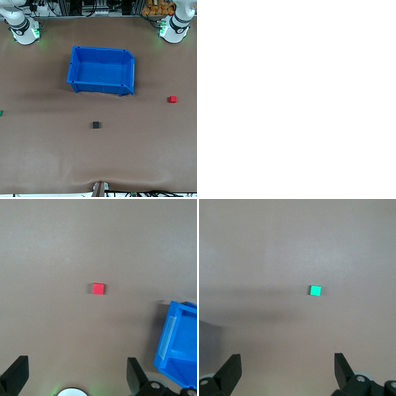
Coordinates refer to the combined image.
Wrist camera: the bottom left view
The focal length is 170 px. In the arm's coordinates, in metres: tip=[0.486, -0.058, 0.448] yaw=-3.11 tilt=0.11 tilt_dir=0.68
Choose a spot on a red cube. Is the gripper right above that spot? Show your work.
Red cube: pixel (98, 289)
Where the gripper would land: (96, 302)
Gap right in the picture ~ 0.006 m
Gap up in the picture ~ 0.050 m
Picture right, in the arm's axes = (cos(yaw), sin(yaw)) = (cos(-3.11), sin(-3.11)) = (-1.000, -0.032)
Picture up, in the arm's axes = (-sin(yaw), cos(yaw)) = (0.032, -1.000)
Move = gap right * picture right + gap up * picture up = 0.006 * (-1.000, -0.032) + 0.050 * (0.032, -1.000) = (-0.004, -0.050) m
Target = tip + move = (0.486, -0.058) + (-0.004, -0.050) = (0.482, -0.108) m
Length of the move = sqrt((-0.004)**2 + (-0.050)**2) = 0.050 m
Lined up (within 0.02 m)? 0.050 >= 0.02, so no
